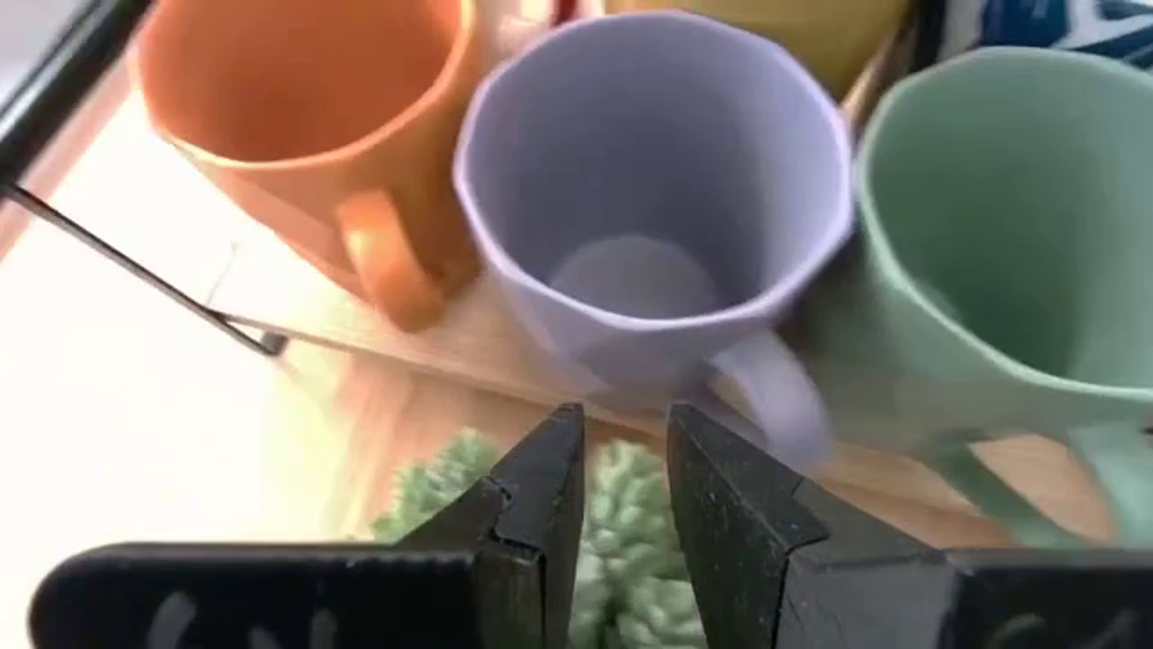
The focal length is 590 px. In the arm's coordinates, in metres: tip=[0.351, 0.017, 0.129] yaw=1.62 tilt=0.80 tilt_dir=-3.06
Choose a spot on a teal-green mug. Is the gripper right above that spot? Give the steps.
Teal-green mug: at (939, 375)
Going straight down, the gripper lands at: (629, 462)
Error right in the picture ≈ 0.065 m
Error up in the picture ≈ 0.014 m
Picture right, in the arm's axes = (cos(yaw), sin(yaw)) = (cos(1.62), sin(1.62)) = (-0.049, 0.999)
Picture up, in the arm's axes = (-sin(yaw), cos(yaw)) = (-0.999, -0.049)
Move = error right × picture right + error up × picture up = 0.065 × (-0.049, 0.999) + 0.014 × (-0.999, -0.049) = (-0.017, 0.064) m
Goal = tip + move = (0.351, 0.017) + (-0.017, 0.064) = (0.334, 0.081) m
Length of the move = √((-0.017)² + 0.064²) = 0.066 m
Lined up (within 0.02 m)? 0.066 ≥ 0.02, so no
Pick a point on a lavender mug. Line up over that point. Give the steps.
Lavender mug: at (651, 172)
Going straight down, the gripper lands at: (629, 462)
Error right in the picture ≈ 0.011 m
Error up in the picture ≈ 0.099 m
Picture right, in the arm's axes = (cos(yaw), sin(yaw)) = (cos(1.62), sin(1.62)) = (-0.049, 0.999)
Picture up, in the arm's axes = (-sin(yaw), cos(yaw)) = (-0.999, -0.049)
Move = error right × picture right + error up × picture up = 0.011 × (-0.049, 0.999) + 0.099 × (-0.999, -0.049) = (-0.099, 0.006) m
Goal = tip + move = (0.351, 0.017) + (-0.099, 0.006) = (0.252, 0.023) m
Length of the move = √((-0.099)² + 0.006²) = 0.099 m
Lined up already (within 0.02 m)? 0.099 ≥ 0.02, so no
